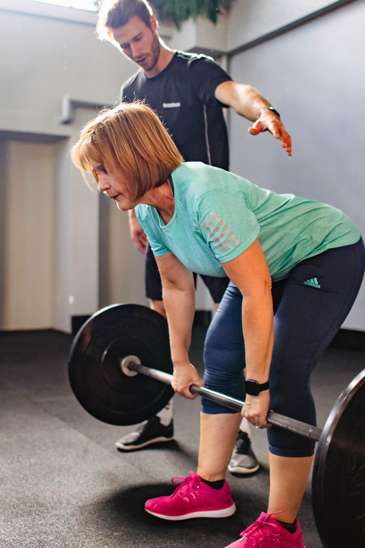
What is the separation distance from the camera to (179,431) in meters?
2.19

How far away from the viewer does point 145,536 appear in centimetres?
136

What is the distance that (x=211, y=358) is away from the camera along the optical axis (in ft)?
4.65

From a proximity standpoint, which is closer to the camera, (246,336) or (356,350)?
(246,336)

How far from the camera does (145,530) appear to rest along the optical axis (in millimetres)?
1387

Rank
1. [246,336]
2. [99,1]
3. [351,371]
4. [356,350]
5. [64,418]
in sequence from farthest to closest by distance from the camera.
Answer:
1. [99,1]
2. [356,350]
3. [351,371]
4. [64,418]
5. [246,336]

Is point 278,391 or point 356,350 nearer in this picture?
point 278,391

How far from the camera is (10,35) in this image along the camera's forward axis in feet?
15.0

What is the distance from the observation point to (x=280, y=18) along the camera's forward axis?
448 cm

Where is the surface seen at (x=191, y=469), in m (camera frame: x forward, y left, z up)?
(1.80, -0.03, -0.58)

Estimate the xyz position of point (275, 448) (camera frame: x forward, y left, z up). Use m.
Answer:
(1.22, -0.19, -0.35)

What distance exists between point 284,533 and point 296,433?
267 millimetres

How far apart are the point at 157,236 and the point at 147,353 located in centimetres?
53

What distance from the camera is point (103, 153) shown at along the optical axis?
114 cm

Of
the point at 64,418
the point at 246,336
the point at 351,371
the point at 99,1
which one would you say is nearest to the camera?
the point at 246,336

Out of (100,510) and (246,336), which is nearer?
(246,336)

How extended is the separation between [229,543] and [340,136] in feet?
10.9

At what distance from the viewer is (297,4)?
432 cm

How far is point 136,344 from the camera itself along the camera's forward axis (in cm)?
176

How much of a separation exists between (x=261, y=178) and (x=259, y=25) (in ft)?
4.02

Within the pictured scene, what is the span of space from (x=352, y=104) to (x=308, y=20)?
2.67 ft

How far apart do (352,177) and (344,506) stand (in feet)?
11.2

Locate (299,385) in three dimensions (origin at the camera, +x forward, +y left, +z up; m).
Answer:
(1.21, -0.23, -0.22)
